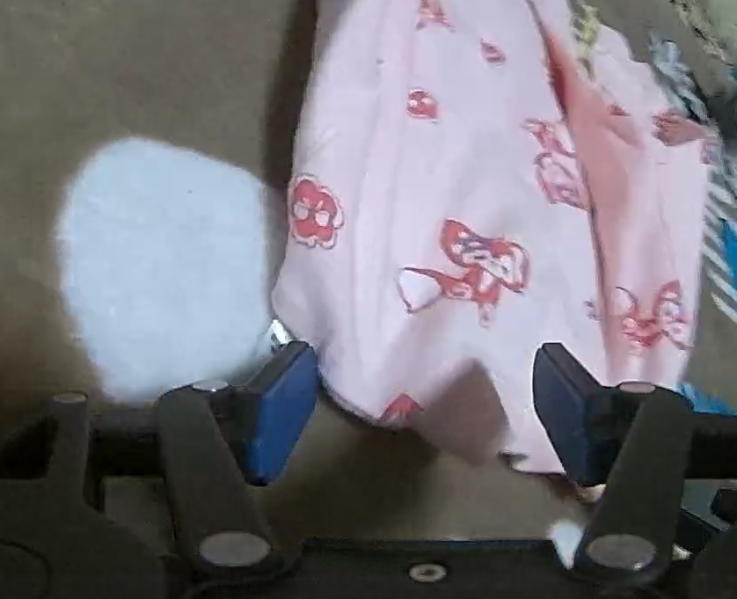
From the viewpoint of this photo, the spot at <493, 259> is 200 millimetres away.
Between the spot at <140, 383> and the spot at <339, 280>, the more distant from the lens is the spot at <339, 280>.
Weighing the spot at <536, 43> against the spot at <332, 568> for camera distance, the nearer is the spot at <332, 568>.
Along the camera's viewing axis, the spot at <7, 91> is 137 millimetres out.
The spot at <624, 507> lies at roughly 69 millimetres from the camera.
